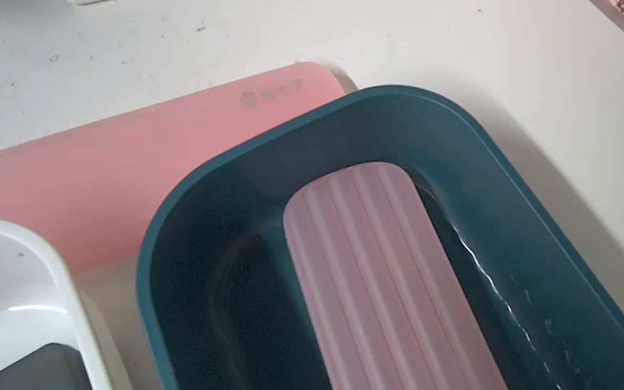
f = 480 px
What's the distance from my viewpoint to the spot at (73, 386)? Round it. 23 cm
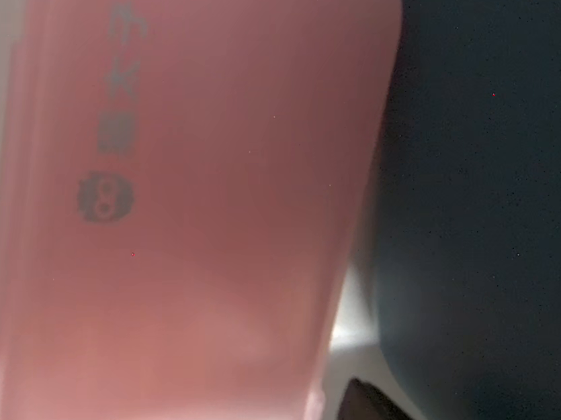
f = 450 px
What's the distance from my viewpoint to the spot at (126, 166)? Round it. 8 cm
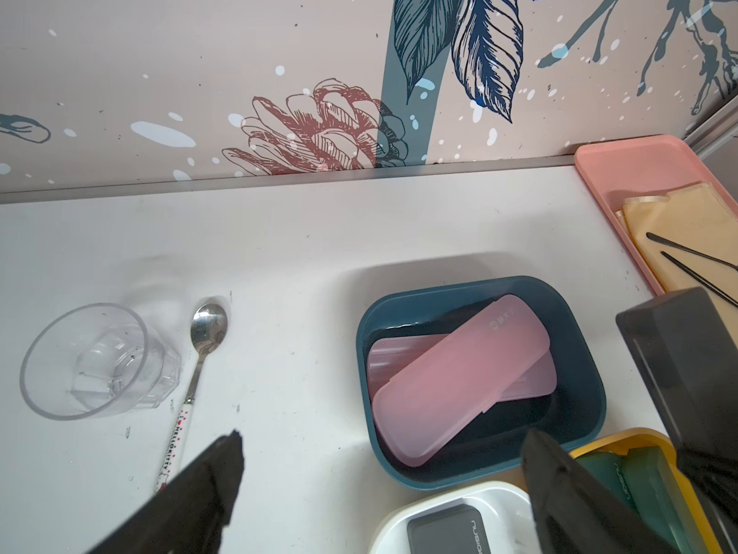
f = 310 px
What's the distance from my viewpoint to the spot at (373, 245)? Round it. 42 cm
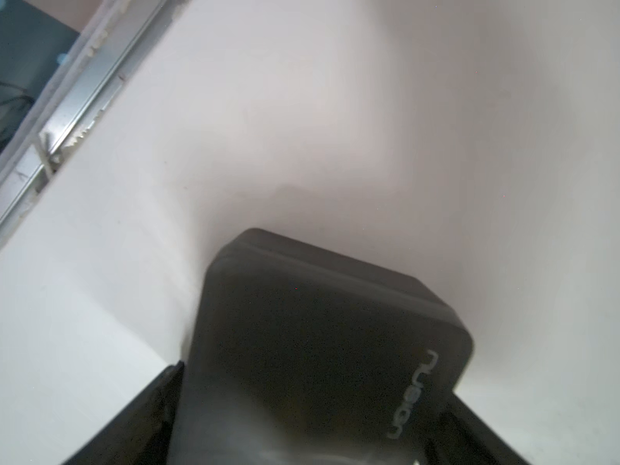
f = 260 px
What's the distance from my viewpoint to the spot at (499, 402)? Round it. 10 cm
